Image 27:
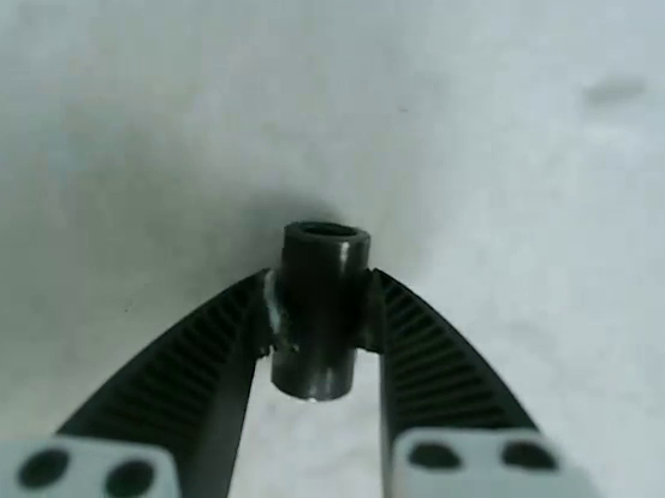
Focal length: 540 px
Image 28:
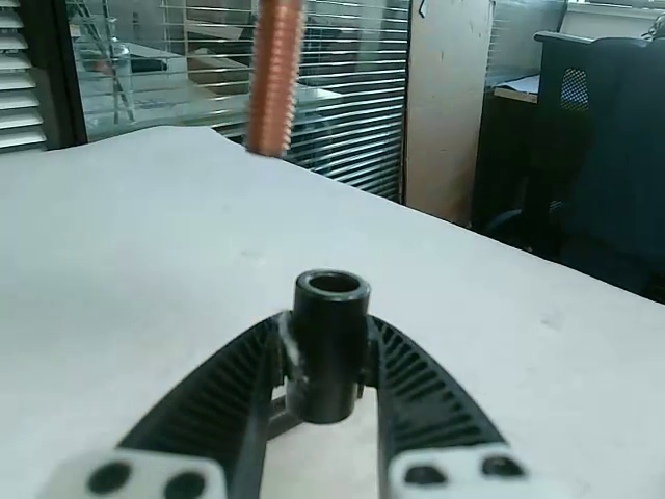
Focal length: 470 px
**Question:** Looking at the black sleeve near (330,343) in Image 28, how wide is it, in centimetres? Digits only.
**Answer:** 2.2

